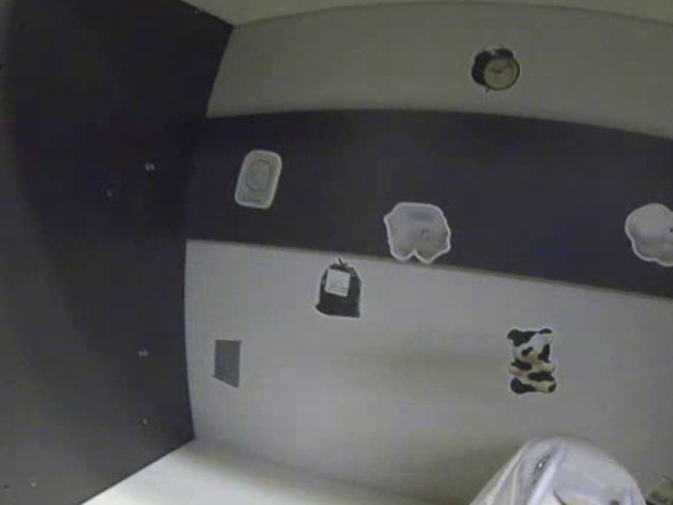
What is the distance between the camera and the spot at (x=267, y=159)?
35.8cm
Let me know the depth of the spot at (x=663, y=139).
23.6cm
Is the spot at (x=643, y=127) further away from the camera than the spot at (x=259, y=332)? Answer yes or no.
no
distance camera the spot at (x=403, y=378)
31.3cm
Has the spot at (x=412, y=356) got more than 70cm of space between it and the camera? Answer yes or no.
no
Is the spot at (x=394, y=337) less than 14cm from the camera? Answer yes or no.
no
